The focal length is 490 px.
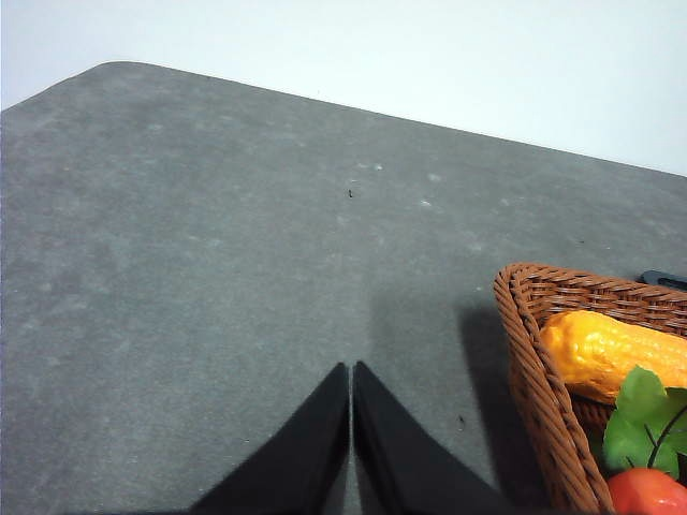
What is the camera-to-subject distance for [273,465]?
7.9 cm

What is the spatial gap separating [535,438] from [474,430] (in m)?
0.04

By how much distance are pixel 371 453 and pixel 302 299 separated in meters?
0.25

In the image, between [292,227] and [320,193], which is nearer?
[292,227]

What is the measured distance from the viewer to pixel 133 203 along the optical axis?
0.39 metres

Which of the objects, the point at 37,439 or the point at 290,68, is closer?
the point at 37,439

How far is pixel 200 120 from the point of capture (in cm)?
56.4

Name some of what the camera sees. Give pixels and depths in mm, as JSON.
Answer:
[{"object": "bare table", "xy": [215, 268], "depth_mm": 345}]

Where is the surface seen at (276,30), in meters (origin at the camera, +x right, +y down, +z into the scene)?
(-0.111, -0.312, 0.674)

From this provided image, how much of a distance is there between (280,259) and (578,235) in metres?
0.32

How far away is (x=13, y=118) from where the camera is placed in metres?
0.47

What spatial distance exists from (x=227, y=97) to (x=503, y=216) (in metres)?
0.40

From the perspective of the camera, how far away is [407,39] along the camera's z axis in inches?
26.66

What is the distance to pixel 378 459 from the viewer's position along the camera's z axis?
8.2cm

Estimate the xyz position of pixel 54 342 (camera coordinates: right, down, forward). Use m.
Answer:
(-0.163, 0.046, 0.263)

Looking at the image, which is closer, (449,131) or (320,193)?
(320,193)

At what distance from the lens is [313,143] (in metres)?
0.58

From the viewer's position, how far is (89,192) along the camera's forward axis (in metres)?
0.39
